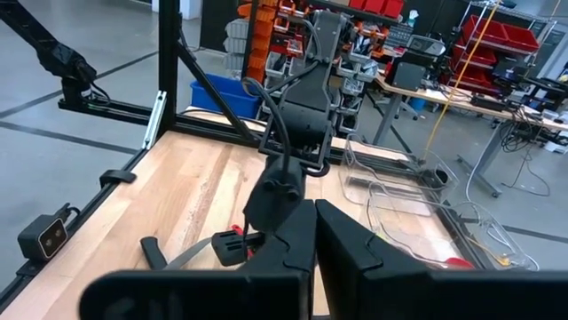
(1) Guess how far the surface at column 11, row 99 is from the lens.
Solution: The depth is 2318 mm.
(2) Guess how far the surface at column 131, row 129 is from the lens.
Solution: The depth is 2336 mm.
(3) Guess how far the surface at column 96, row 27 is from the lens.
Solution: The depth is 4333 mm.
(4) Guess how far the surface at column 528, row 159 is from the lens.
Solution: The depth is 3867 mm.
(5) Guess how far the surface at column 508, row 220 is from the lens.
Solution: The depth is 2437 mm.
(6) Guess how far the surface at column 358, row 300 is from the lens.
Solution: The depth is 62 mm.
